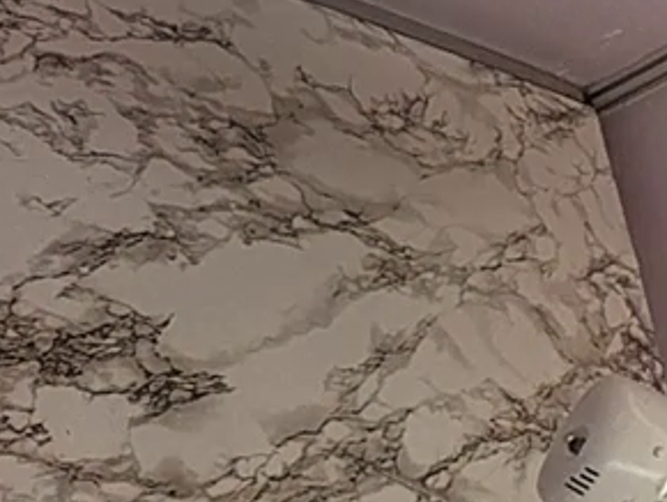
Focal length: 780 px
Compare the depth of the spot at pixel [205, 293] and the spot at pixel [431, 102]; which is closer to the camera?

the spot at pixel [205, 293]

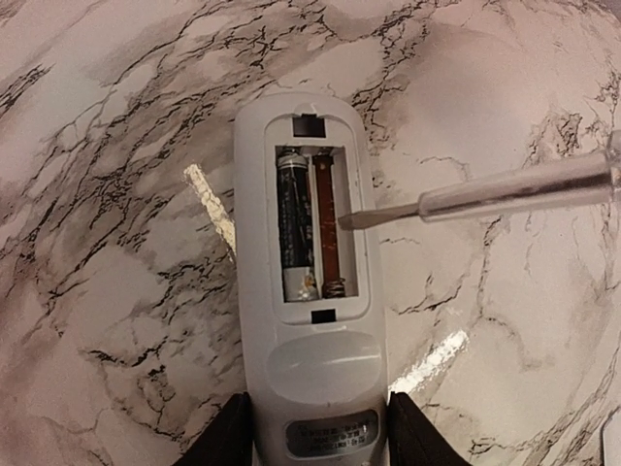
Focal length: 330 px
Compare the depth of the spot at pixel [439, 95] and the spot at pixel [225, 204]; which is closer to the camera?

the spot at pixel [225, 204]

